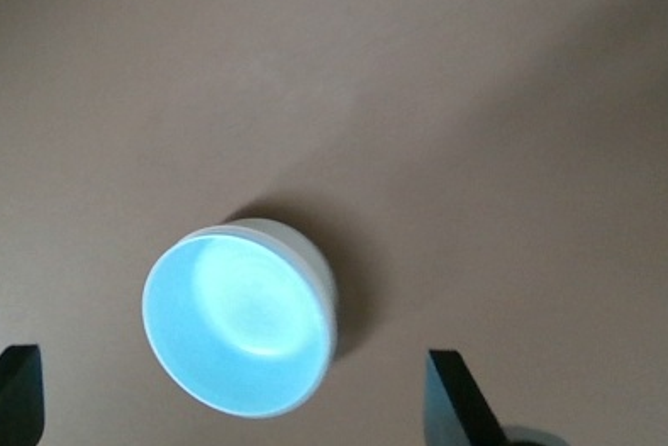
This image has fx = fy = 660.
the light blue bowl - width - 0.124 m.
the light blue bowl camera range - 0.444 m.
